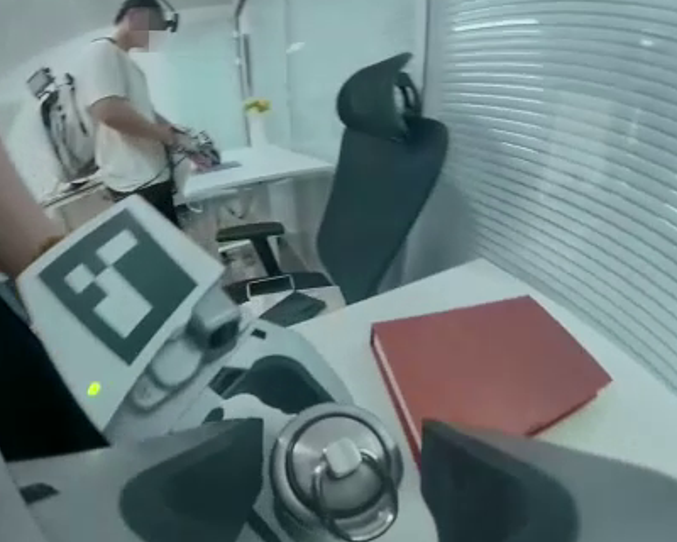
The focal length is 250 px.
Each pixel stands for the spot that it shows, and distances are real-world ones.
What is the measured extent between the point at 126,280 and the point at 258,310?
665mm

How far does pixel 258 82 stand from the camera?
1.833m

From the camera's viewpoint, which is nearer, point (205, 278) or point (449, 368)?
point (205, 278)

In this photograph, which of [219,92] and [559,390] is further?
[219,92]

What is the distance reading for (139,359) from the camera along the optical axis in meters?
0.099

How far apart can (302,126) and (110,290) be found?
1388 mm

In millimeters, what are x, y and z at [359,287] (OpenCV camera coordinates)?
(51, 38, 612)

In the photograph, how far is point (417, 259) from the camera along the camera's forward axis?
736 mm

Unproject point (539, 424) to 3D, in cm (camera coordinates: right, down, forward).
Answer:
(18.0, 13.3, 16.8)

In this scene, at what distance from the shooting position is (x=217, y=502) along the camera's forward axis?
0.131ft

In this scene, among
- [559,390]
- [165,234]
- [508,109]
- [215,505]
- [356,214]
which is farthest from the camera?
[356,214]

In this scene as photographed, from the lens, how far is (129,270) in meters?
0.109

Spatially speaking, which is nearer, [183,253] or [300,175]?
[183,253]

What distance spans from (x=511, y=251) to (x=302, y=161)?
937mm

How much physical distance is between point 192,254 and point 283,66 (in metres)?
1.666

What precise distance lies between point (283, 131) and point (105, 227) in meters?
1.699

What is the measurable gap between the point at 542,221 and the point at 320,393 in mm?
478

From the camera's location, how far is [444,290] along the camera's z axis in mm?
391

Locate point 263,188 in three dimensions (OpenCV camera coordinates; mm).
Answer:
(-303, -335, 1002)

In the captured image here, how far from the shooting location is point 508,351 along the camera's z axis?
242 mm

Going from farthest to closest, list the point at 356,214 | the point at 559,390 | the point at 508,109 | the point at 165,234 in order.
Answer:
the point at 356,214, the point at 508,109, the point at 559,390, the point at 165,234

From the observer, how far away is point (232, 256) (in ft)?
6.589

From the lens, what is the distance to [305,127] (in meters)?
1.220
